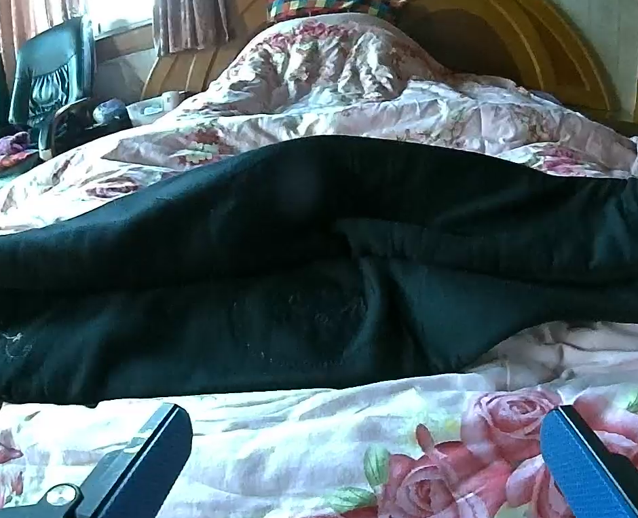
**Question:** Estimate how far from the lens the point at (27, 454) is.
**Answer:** About 21.4 centimeters.

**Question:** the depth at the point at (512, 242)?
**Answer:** About 34.4 centimeters.

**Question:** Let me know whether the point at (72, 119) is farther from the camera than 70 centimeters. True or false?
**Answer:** True.

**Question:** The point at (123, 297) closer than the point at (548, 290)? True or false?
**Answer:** False.

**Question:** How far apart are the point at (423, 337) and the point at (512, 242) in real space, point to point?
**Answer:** About 13.2 centimeters.

